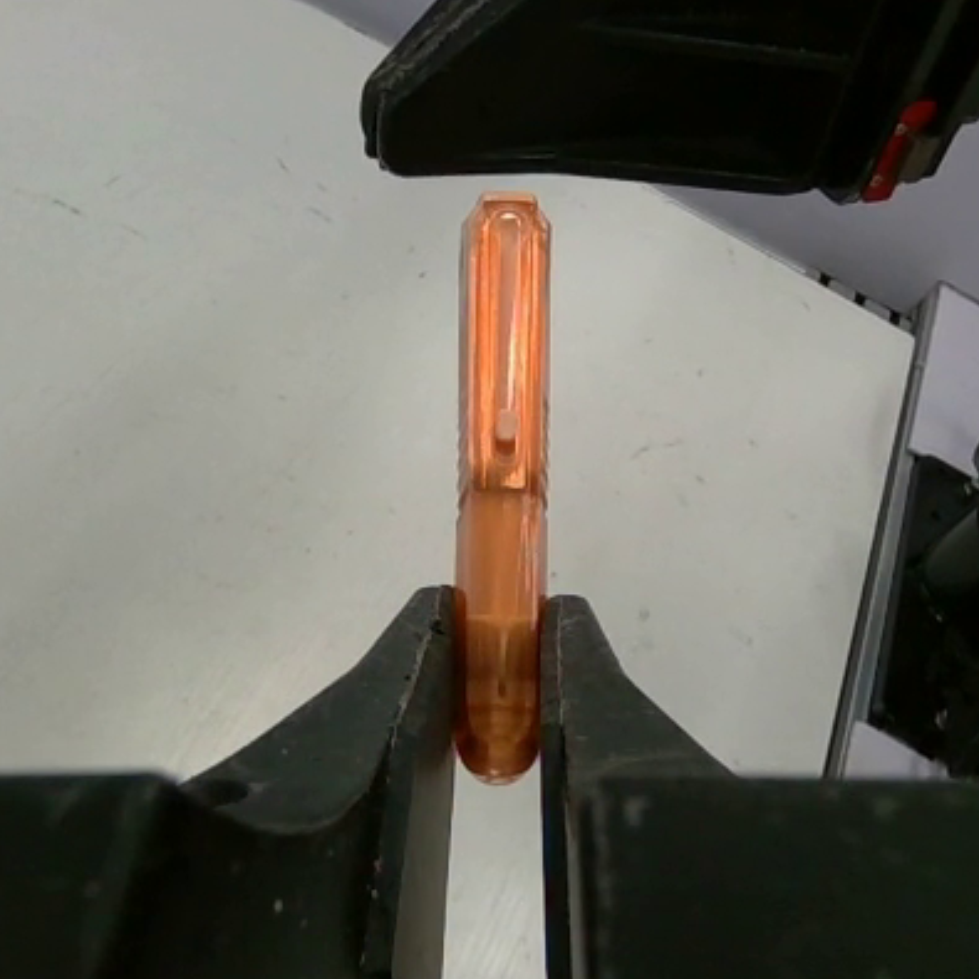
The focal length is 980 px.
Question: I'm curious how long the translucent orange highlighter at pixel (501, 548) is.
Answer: Roughly 9 cm.

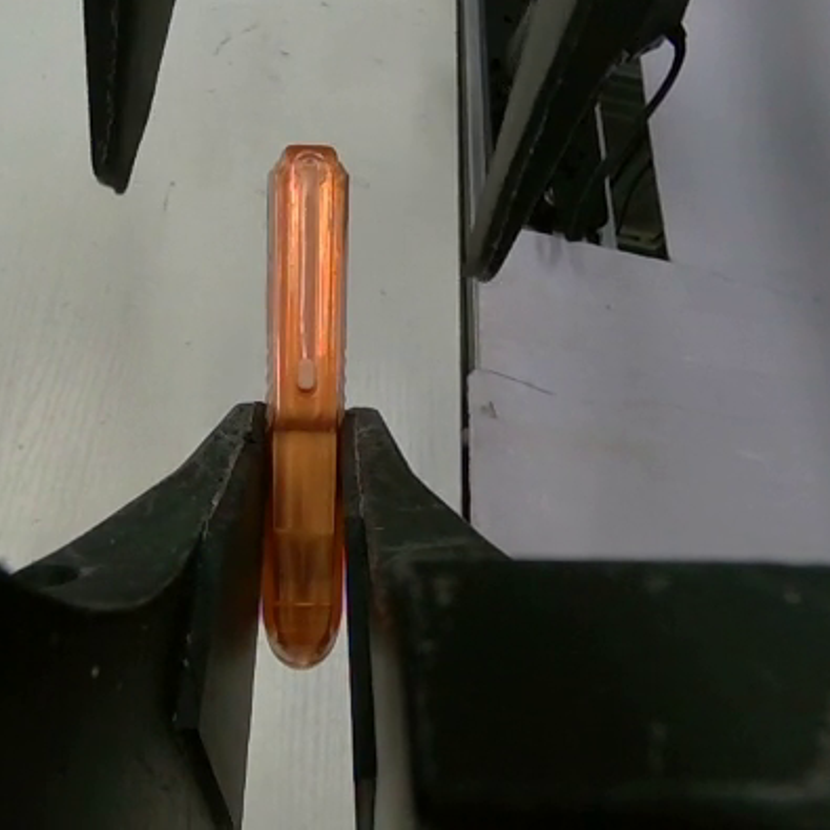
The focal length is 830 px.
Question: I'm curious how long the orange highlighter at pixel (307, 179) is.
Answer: Roughly 8 cm.

